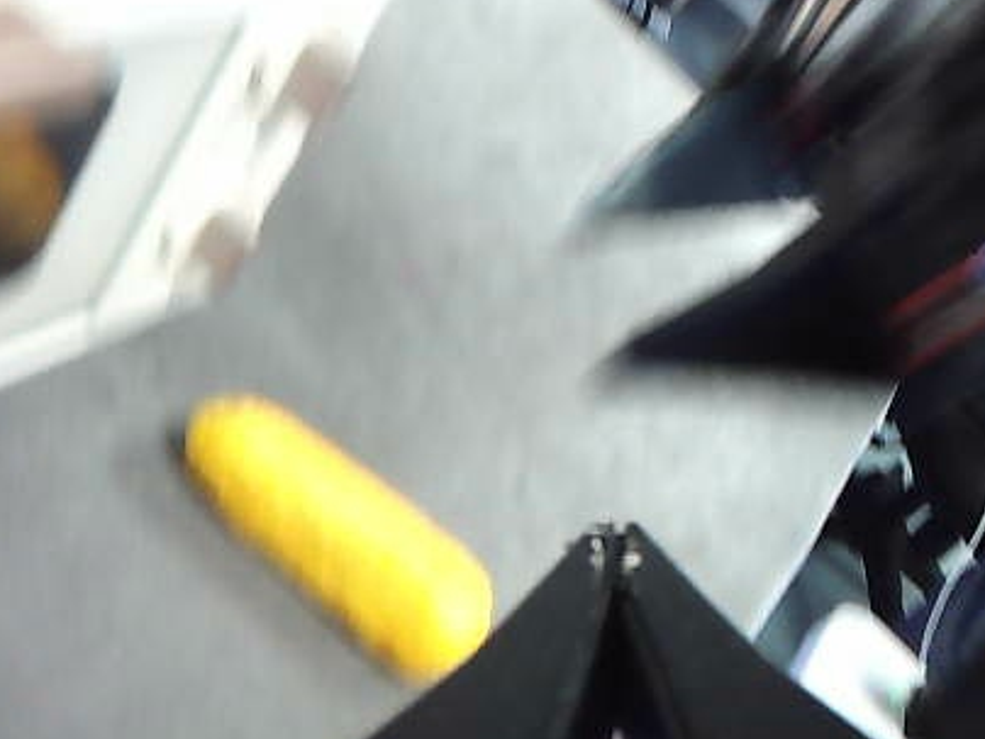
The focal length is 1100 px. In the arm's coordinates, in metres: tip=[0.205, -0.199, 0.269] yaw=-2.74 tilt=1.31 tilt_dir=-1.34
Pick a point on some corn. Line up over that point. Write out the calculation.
Corn: pixel (340, 537)
Where the gripper would land: below the picture
Gap right in the picture ≈ 0.025 m
Gap up in the picture ≈ 0.192 m
Picture right, in the arm's axes = (cos(yaw), sin(yaw)) = (cos(-2.74), sin(-2.74)) = (-0.920, -0.391)
Picture up, in the arm's axes = (-sin(yaw), cos(yaw)) = (0.391, -0.920)
Move = gap right × picture right + gap up × picture up = 0.025 × (-0.920, -0.391) + 0.192 × (0.391, -0.920) = (0.052, -0.186) m
Goal = tip + move = (0.205, -0.199) + (0.052, -0.186) = (0.257, -0.385) m
Distance to move = √(0.052² + (-0.186)²) = 0.193 m
Lined up to begin with (within 0.02 m)? 0.193 ≥ 0.02, so no
